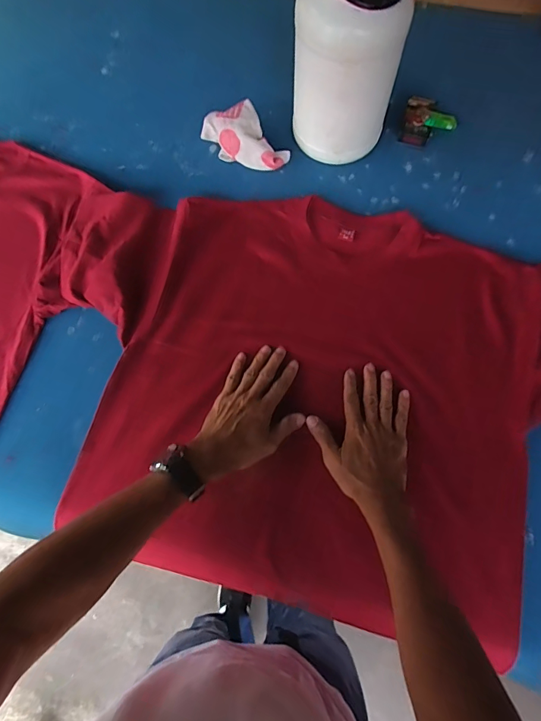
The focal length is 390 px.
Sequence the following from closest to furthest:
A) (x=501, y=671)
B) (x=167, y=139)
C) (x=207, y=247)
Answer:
(x=501, y=671), (x=207, y=247), (x=167, y=139)

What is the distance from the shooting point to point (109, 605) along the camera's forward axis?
1269mm

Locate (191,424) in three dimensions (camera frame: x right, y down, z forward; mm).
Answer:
(-110, 90, 542)

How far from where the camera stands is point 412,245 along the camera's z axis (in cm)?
61.8

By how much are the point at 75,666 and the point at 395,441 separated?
136.2 cm

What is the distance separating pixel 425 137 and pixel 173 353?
0.564 metres

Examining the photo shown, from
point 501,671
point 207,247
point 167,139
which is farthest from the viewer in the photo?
point 167,139

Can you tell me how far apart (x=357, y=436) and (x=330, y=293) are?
0.227 meters

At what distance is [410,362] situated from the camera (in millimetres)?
551

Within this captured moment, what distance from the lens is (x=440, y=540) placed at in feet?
1.567

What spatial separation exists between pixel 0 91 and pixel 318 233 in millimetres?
708

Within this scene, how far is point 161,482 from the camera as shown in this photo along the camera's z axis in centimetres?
42.3

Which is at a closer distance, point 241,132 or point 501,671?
point 501,671

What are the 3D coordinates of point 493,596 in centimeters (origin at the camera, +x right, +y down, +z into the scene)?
(26.0, 27.6, 45.5)

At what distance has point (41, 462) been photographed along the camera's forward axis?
0.547 metres

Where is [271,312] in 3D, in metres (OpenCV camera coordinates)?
(0.002, -0.074, 0.600)

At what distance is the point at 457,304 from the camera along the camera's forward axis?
0.582m

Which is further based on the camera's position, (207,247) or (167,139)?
(167,139)

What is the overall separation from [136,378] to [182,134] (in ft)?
1.510

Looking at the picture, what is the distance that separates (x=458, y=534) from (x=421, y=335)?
266 millimetres

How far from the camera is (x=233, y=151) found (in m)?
0.669

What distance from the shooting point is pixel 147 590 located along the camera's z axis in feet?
4.286
